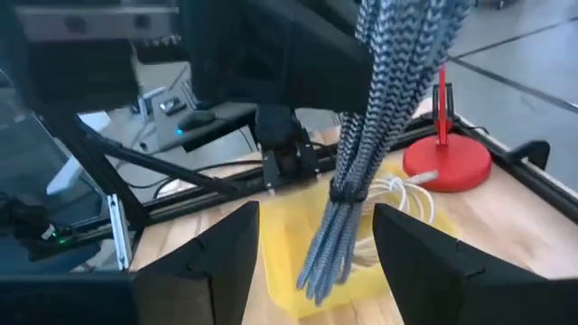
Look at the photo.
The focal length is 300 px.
Input: The yellow bin at 270,262 — how far ahead of the fingertips along the approach axis?
A: 0.46 m
B: 0.31 m
Output: B: 0.31 m
Input: Where does the yellow bin at 270,262 lie vertically with respect to the gripper's line of approach, according to the wrist camera?
A: up by 0.27 m
B: down by 0.27 m
Output: B: down by 0.27 m
Input: Which way is the yellow bin at 270,262 from the gripper, left or right?
A: right
B: left
Output: B: left
